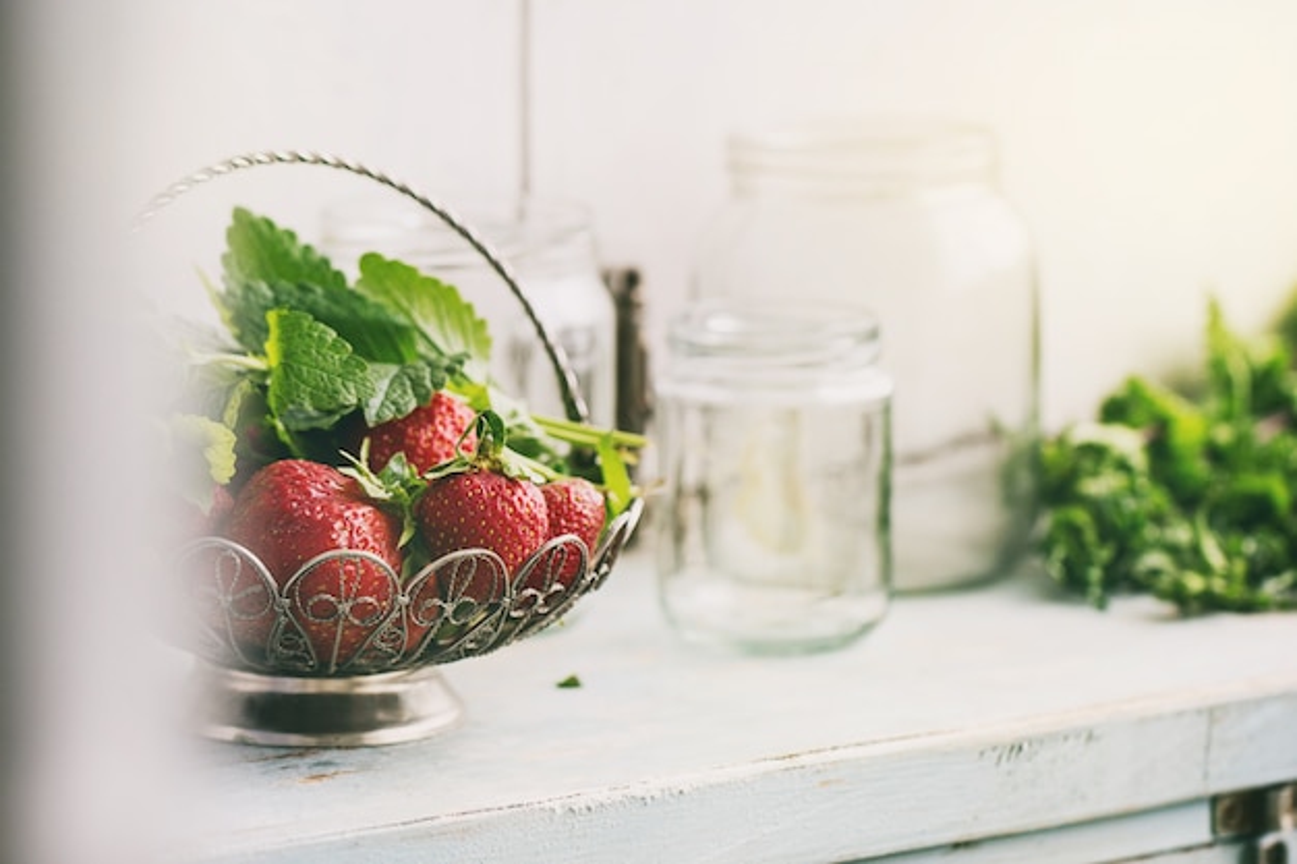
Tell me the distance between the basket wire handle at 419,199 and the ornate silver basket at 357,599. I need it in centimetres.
12.4 centimetres

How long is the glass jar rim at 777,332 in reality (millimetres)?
63 millimetres

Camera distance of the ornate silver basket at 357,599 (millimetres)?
682 millimetres

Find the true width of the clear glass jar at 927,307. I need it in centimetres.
11.1 centimetres

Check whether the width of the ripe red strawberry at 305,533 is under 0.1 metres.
Yes

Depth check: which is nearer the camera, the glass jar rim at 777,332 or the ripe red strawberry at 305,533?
The ripe red strawberry

